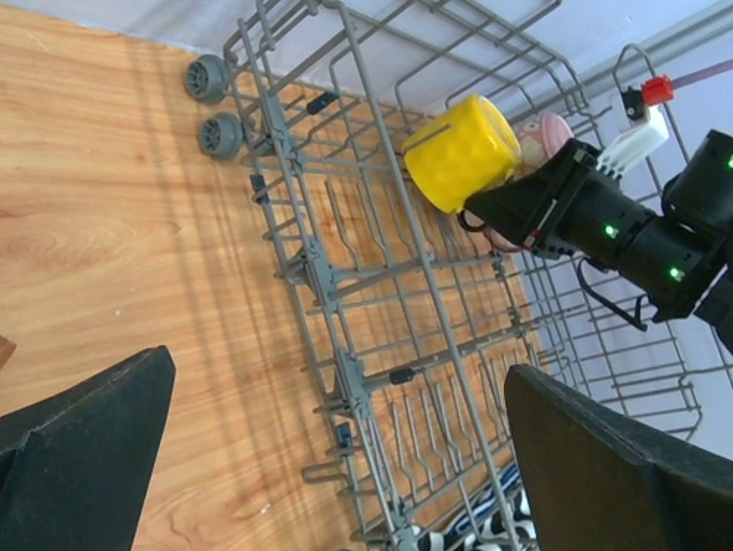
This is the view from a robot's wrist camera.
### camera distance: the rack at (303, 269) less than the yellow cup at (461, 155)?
yes

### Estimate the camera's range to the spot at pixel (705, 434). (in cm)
74.6

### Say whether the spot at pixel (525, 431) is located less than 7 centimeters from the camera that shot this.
no

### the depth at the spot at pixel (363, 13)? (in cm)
48.5

